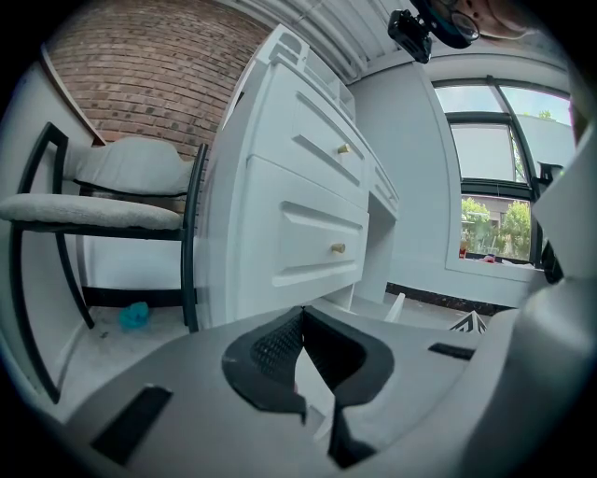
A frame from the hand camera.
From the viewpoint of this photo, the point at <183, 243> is 25.0 centimeters away.
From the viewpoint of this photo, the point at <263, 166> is 16.9 centimeters away.
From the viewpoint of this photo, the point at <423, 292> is 86.5 centimeters away.
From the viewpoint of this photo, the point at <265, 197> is 17.6 centimeters away.
